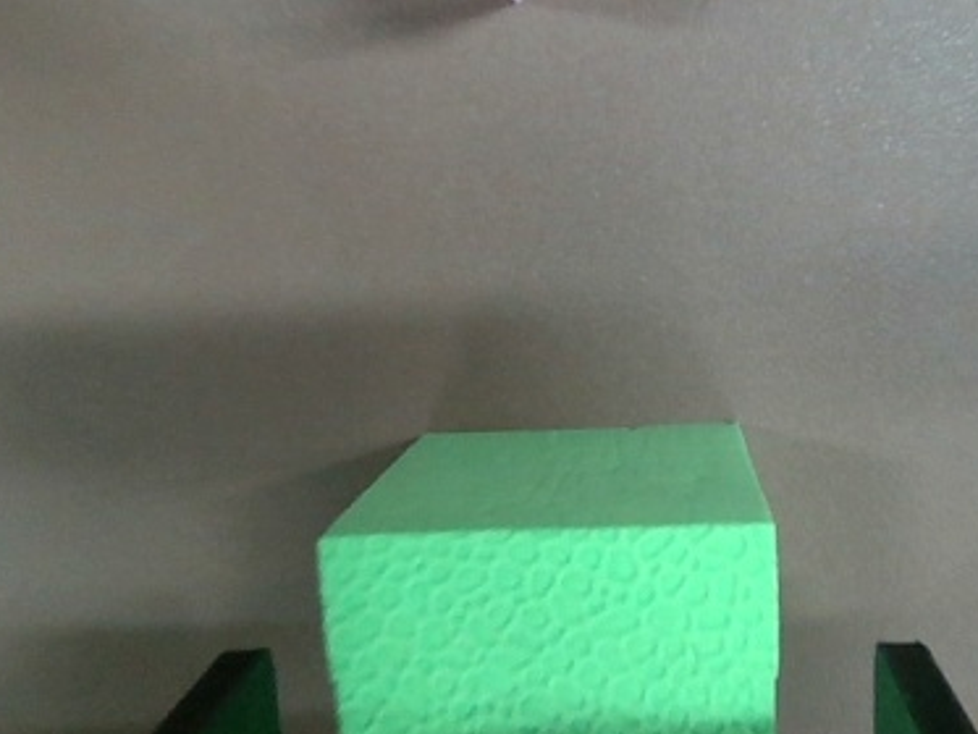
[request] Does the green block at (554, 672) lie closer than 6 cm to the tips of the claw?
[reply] yep
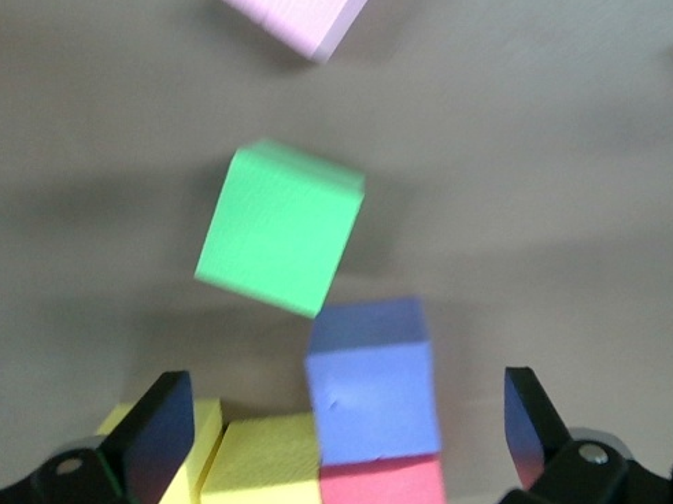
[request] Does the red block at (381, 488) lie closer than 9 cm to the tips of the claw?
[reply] nope
